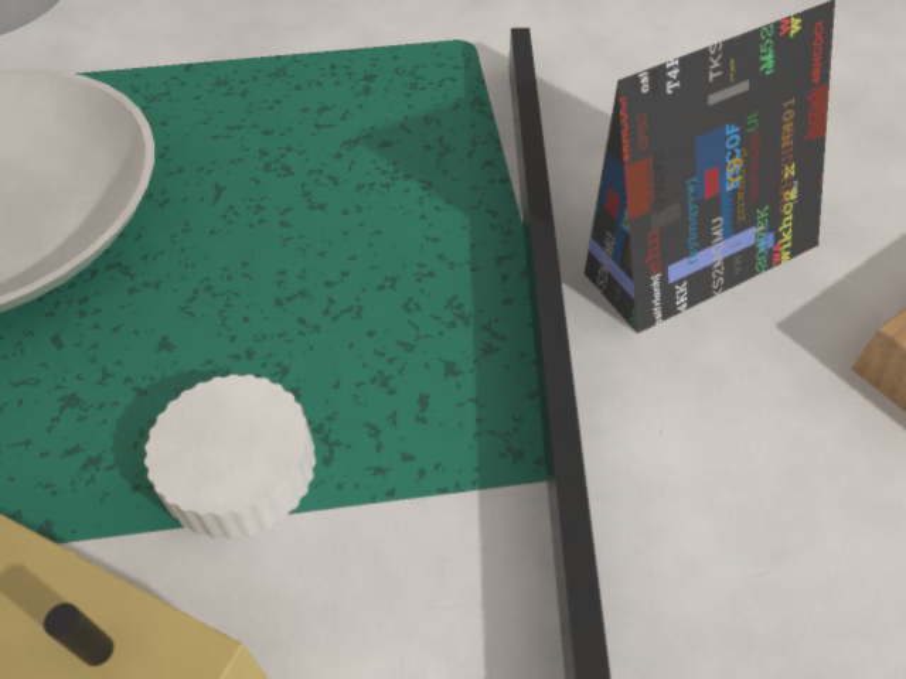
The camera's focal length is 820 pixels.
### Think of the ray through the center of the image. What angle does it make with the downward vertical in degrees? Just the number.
37

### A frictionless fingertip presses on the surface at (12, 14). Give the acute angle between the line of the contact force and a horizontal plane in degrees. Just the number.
0

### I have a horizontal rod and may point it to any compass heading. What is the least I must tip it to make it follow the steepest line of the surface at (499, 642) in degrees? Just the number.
0

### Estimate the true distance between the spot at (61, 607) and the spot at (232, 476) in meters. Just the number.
0.06

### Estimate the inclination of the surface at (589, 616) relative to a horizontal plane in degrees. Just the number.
0

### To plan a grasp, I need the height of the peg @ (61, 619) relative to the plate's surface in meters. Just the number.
0.02

